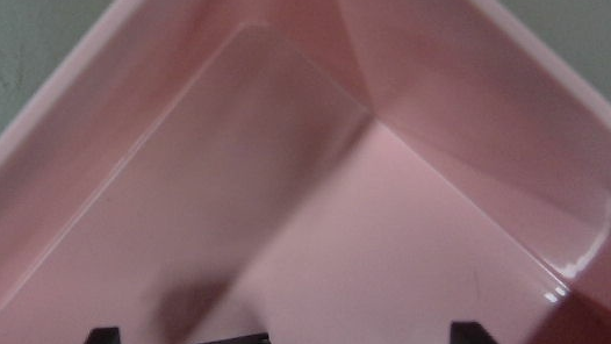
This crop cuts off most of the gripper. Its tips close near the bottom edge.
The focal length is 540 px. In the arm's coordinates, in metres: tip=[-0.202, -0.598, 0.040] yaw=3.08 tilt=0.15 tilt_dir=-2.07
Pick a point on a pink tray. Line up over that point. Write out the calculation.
Pink tray: at (304, 141)
Where the gripper would land: (269, 305)
Gap right in the image ~ 0.013 m
Gap up in the image ~ 0.059 m
Image right, in the arm's axes = (cos(yaw), sin(yaw)) = (cos(3.08), sin(3.08)) = (-0.998, 0.062)
Image up, in the arm's axes = (-sin(yaw), cos(yaw)) = (-0.062, -0.998)
Move = gap right * image right + gap up * image up = 0.013 * (-0.998, 0.062) + 0.059 * (-0.062, -0.998) = (-0.017, -0.058) m
Target = tip + move = (-0.202, -0.598) + (-0.017, -0.058) = (-0.219, -0.656) m
Distance to move = sqrt((-0.017)**2 + (-0.058)**2) = 0.060 m
Lined up before the move (within 0.02 m)? 0.060 >= 0.02, so no
